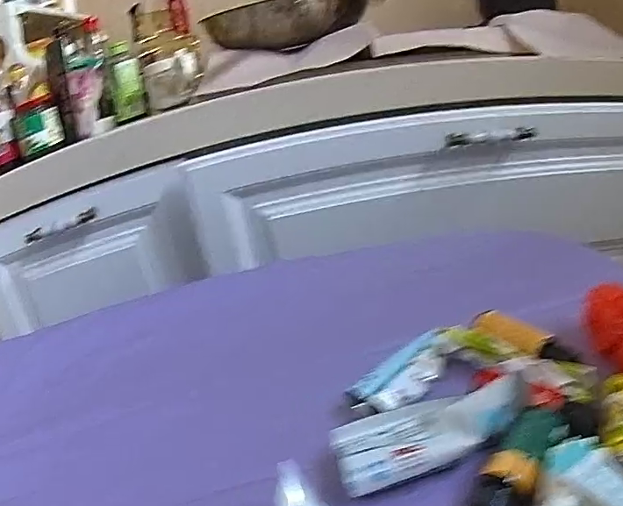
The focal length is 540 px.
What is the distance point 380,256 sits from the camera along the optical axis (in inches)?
19.73

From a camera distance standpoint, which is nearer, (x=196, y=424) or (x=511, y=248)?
(x=196, y=424)

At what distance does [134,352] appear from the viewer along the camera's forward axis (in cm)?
43.1

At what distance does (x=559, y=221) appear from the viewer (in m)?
0.72

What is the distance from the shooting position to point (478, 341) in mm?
301

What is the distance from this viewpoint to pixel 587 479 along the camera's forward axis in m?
0.18

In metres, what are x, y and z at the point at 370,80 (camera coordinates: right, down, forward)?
(0.068, -0.229, 0.681)

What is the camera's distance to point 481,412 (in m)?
0.23

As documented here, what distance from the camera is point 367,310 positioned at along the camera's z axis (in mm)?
407

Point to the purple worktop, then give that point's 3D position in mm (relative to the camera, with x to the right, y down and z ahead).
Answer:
(63, 434), at (-182, 115, 340)

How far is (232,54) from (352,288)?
0.60m

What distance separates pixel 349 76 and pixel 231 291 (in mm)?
344

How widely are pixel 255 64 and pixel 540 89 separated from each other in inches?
17.11

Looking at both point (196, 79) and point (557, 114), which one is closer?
point (557, 114)

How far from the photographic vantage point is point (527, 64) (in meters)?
0.68

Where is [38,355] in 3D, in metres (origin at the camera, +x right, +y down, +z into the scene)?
(-0.268, 0.081, 0.469)

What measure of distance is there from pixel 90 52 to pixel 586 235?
960mm

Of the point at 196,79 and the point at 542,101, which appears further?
the point at 196,79
